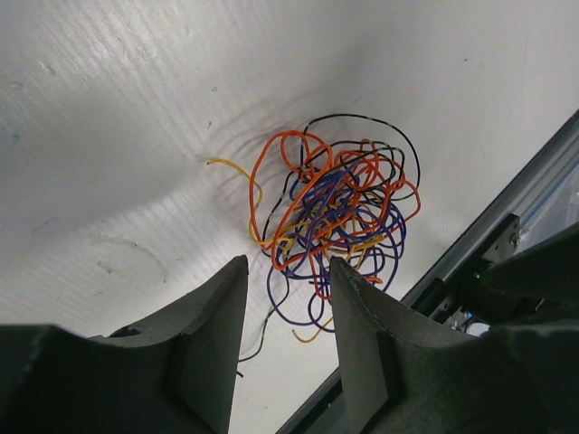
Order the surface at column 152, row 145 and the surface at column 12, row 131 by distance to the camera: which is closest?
The surface at column 12, row 131.
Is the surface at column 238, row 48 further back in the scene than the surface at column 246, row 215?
No.
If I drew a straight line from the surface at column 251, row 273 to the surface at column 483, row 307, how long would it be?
29.6 centimetres.
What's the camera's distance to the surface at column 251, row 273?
22.6 centimetres.
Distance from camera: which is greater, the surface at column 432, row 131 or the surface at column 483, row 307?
The surface at column 483, row 307.
